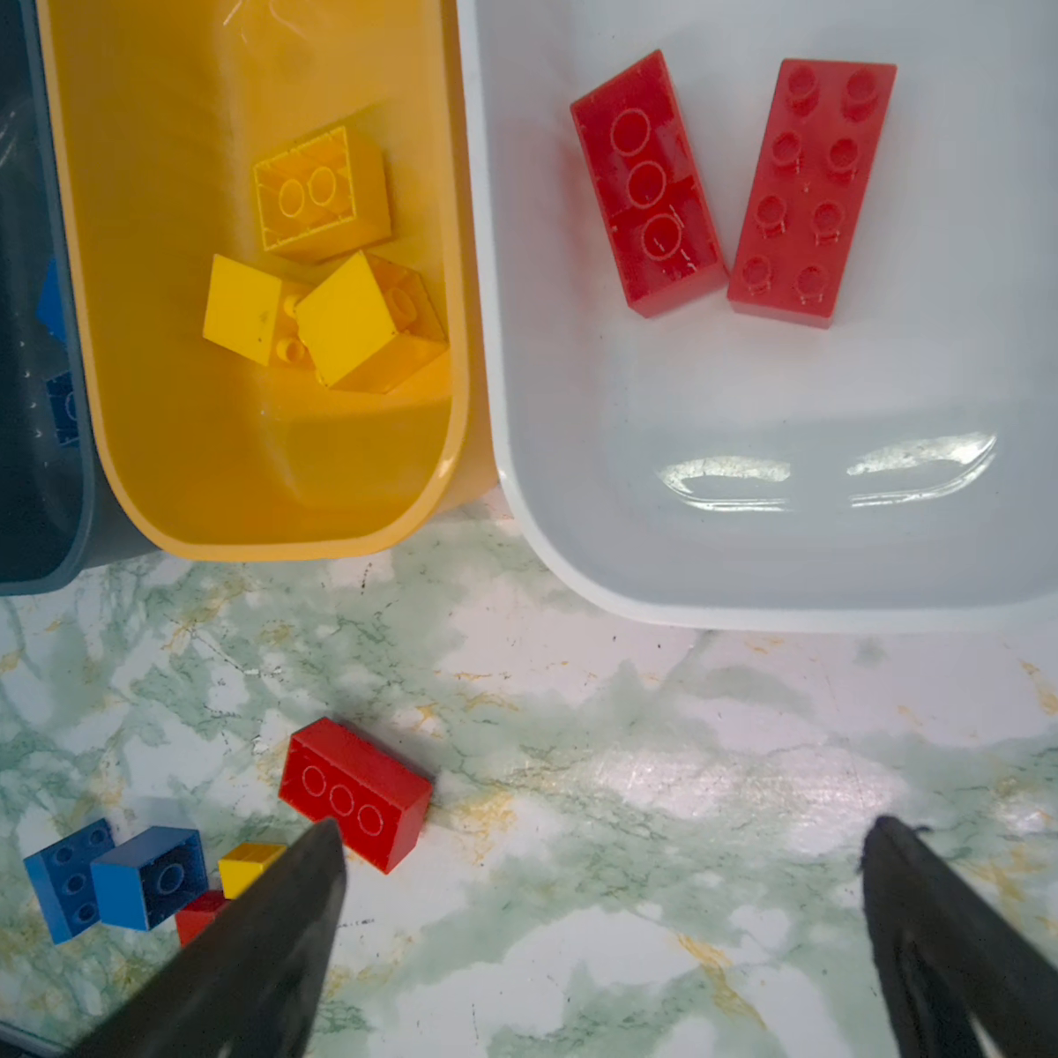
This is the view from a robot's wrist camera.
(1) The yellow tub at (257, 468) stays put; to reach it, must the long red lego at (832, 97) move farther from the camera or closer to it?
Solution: Farther
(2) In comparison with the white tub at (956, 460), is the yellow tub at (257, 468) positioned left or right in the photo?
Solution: Left
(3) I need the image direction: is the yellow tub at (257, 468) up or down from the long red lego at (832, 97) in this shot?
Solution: Down
